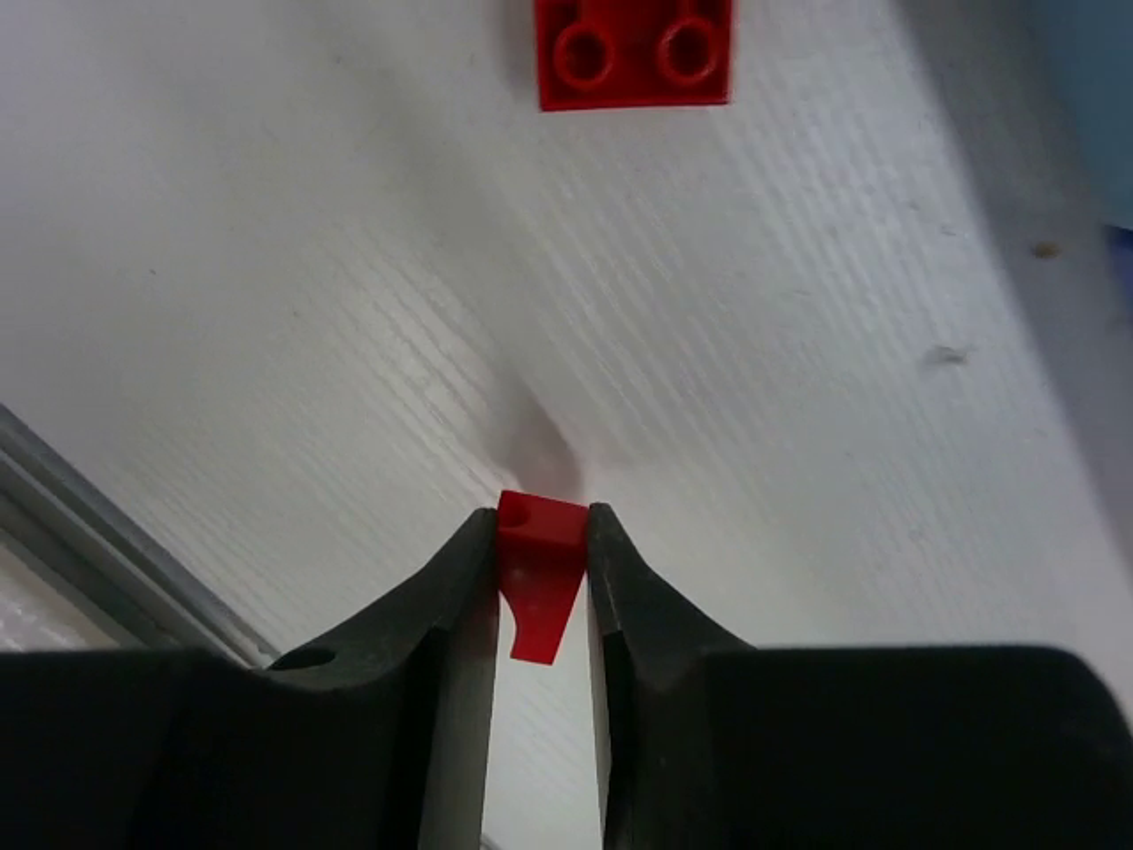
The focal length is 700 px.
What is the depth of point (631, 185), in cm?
13.7
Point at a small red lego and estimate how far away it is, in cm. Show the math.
Location: (539, 576)
Endpoints: (500, 577), (581, 579)
Apparent size = √((581 - 500)² + (579 - 577)²) = 81 px
Actual size ≈ 1.2 cm
Depth = focal length · actual size / apparent size = 700 · 1.2 / 81 = 10.4 cm
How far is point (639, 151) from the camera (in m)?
0.134
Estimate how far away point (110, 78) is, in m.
0.130
